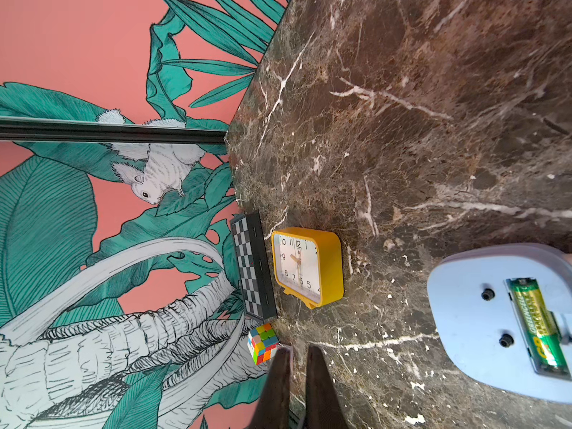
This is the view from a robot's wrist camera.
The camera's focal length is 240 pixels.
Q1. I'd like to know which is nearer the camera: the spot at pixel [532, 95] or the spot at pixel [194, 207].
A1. spot at pixel [532, 95]

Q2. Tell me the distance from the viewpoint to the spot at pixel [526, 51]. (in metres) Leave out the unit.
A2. 0.163

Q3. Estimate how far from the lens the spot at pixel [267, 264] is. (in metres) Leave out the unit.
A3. 0.570

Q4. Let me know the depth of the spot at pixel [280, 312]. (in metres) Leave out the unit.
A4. 0.548

